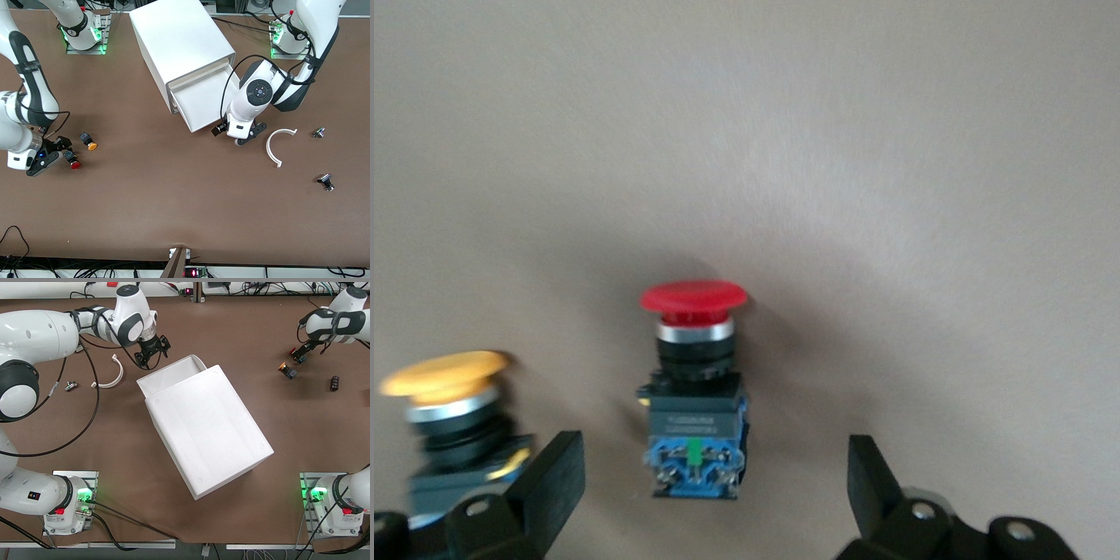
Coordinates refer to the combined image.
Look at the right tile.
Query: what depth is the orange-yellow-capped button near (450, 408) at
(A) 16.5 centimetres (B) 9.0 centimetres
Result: (A) 16.5 centimetres
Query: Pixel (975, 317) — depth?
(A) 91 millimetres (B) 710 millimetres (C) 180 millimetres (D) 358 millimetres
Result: (C) 180 millimetres
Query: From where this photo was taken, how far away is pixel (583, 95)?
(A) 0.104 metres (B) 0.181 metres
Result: (B) 0.181 metres
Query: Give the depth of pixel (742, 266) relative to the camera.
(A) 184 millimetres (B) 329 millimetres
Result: (A) 184 millimetres
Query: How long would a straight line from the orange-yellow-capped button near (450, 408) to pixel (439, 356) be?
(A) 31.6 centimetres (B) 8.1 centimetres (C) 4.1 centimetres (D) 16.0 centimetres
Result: (C) 4.1 centimetres
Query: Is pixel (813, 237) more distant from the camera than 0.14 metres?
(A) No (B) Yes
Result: (B) Yes
